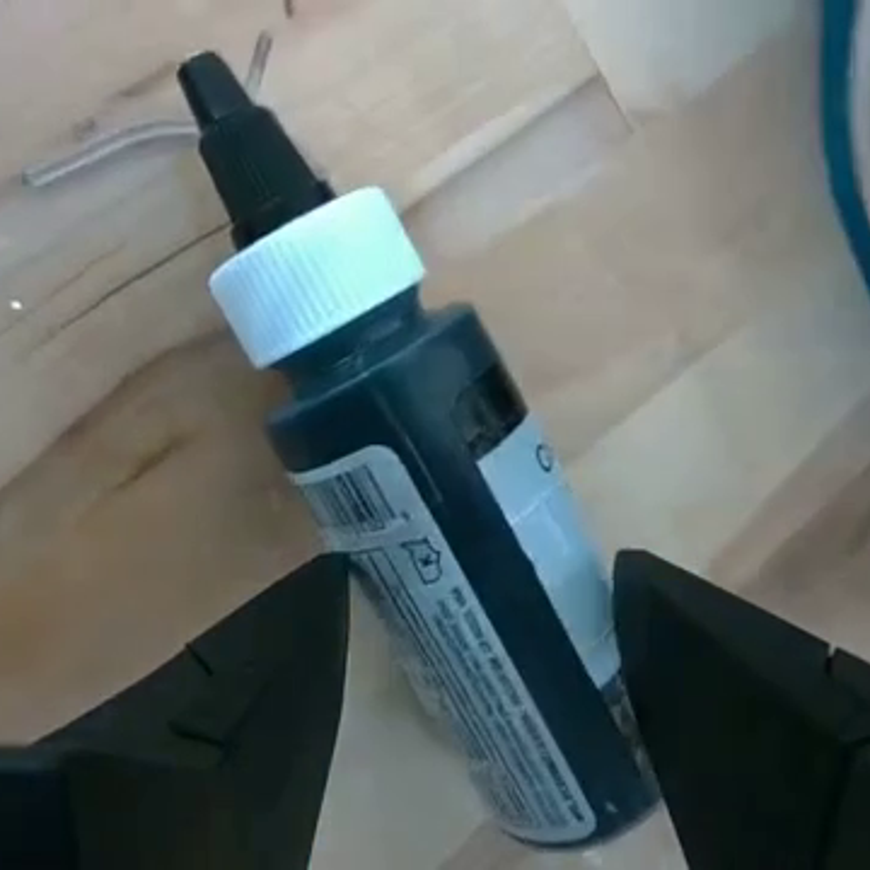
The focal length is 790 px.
Compared with the small dark bottle located at [404, 436], does the black nozzle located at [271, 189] have more room between it and the photo's top edge?
No

Which way, left or right, should the view swing so the shot moves off the black nozzle and onto the small dark bottle located at [404, 436]?
Right

Which way would a fan aimed from the small dark bottle located at [404, 436] at the black nozzle push the air, right or left as seen by the camera?
Left

Trimming the image from the bottom edge upward, which of the small dark bottle located at [404, 436] or the white cap located at [337, 262] stays visible longer?
The white cap

